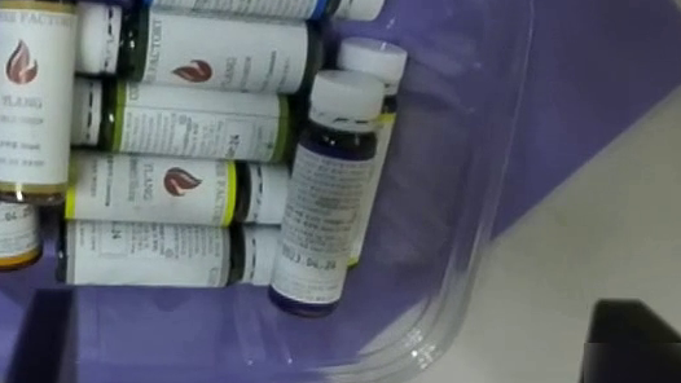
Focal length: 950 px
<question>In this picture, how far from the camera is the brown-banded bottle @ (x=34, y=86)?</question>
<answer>~26 cm</answer>
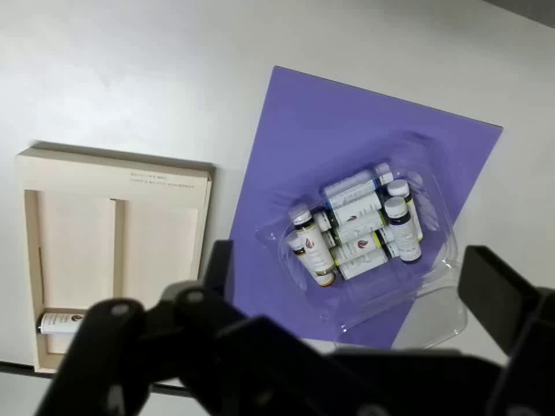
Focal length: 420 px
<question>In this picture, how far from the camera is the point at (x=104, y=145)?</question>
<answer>~42 cm</answer>
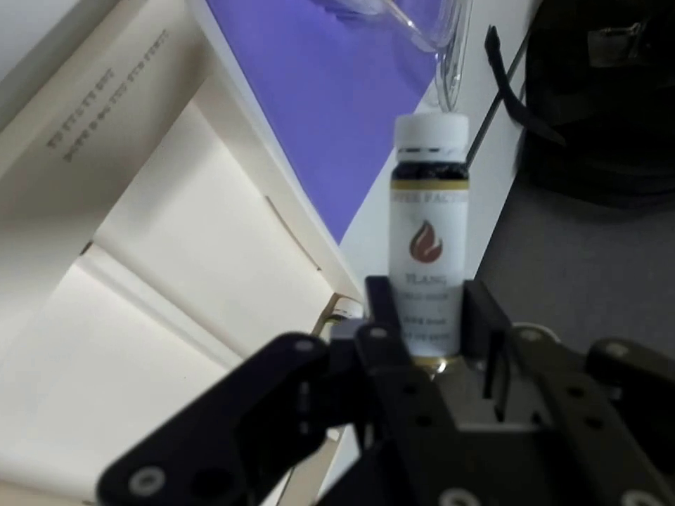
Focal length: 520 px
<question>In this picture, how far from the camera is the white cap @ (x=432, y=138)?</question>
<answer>~15 cm</answer>
